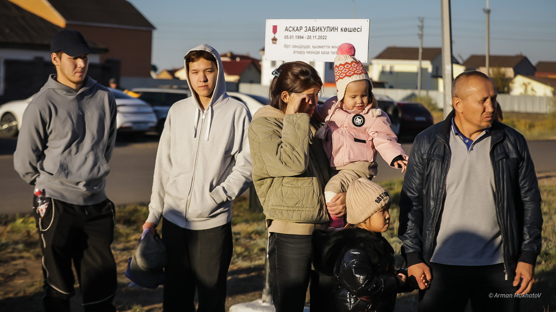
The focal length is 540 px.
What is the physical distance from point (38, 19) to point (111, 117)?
29.4m

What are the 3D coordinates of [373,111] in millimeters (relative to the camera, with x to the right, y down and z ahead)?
(540, -251, 3064)

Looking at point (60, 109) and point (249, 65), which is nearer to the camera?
point (60, 109)

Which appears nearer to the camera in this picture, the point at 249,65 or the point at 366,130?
the point at 366,130

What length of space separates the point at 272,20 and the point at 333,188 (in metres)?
2.38

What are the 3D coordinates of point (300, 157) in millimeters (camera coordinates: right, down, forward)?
(117, 8, 2816)

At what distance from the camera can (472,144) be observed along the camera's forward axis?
2.91 metres

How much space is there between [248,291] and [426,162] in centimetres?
275

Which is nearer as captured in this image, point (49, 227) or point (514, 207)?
point (514, 207)

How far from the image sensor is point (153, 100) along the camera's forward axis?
17.3 metres

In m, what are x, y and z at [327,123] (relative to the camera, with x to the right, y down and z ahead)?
(0.29, -0.19, 3.12)

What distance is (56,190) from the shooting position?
356 centimetres

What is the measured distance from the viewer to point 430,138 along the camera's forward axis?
2.97 m

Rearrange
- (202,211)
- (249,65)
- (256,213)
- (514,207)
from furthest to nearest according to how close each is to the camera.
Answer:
(249,65) → (256,213) → (202,211) → (514,207)

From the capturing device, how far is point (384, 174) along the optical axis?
38.7 ft

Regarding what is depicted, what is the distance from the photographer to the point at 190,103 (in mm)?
3533

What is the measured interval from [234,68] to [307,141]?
7203 centimetres

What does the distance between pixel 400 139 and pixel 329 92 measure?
94.5 feet

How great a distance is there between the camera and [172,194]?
3404 millimetres

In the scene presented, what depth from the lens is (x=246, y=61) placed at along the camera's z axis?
75375 millimetres

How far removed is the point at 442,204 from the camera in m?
2.92

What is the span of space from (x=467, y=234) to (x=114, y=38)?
42.6m

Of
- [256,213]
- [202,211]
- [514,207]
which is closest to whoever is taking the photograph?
[514,207]
